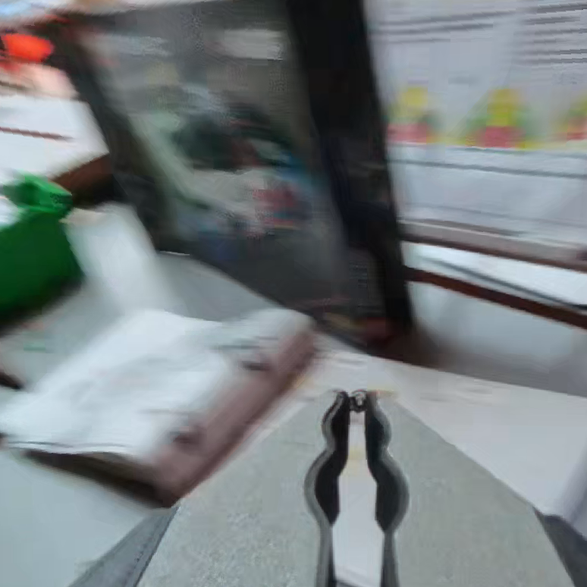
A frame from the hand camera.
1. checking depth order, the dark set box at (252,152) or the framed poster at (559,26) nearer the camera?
the framed poster
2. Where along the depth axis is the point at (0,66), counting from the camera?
about 214.1 inches
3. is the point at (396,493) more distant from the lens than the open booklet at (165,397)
no
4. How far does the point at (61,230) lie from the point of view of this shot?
about 32.8 inches
